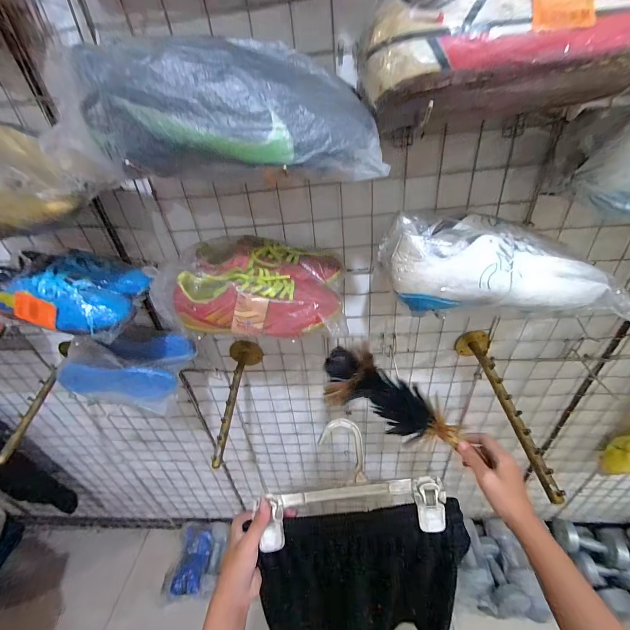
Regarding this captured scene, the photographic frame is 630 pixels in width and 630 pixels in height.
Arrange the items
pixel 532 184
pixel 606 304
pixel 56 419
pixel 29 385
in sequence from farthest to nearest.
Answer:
pixel 56 419 → pixel 29 385 → pixel 532 184 → pixel 606 304

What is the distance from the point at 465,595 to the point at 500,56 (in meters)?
1.381

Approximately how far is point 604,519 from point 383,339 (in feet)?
3.868

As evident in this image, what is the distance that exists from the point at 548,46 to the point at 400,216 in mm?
198

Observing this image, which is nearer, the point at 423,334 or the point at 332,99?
the point at 332,99

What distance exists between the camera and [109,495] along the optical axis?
3.742ft

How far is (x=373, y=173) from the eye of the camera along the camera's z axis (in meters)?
0.294

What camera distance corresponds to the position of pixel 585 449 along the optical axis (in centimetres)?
84.1

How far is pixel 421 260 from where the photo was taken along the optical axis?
357 mm

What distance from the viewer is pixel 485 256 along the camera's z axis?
0.348 meters

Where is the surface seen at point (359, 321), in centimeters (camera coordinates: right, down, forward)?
(9.1, 1.3, 61.5)

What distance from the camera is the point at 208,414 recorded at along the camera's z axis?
812mm

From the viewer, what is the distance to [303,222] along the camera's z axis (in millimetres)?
495

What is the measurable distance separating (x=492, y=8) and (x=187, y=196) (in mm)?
426

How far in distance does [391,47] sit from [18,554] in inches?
88.13

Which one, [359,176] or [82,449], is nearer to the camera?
[359,176]

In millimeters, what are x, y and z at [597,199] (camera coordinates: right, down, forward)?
(309, -126, 324)

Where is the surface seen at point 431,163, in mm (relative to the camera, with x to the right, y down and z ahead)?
(172, -223, 439)

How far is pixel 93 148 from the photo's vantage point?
285mm

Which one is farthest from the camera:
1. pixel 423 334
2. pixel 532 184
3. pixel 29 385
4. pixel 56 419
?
pixel 56 419

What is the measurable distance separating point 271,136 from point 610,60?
260 mm

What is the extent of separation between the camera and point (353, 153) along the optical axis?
0.916ft

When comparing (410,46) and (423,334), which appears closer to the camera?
(410,46)
